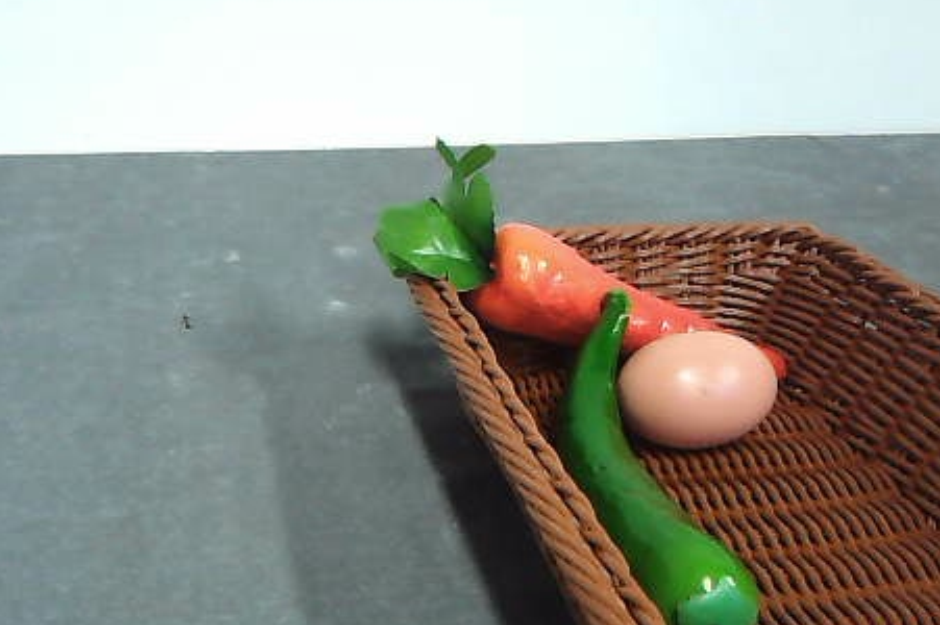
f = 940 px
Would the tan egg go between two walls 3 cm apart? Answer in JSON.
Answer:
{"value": false}
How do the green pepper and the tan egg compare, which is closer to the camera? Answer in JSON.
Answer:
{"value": "green pepper"}
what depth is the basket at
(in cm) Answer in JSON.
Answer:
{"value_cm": 31.6}
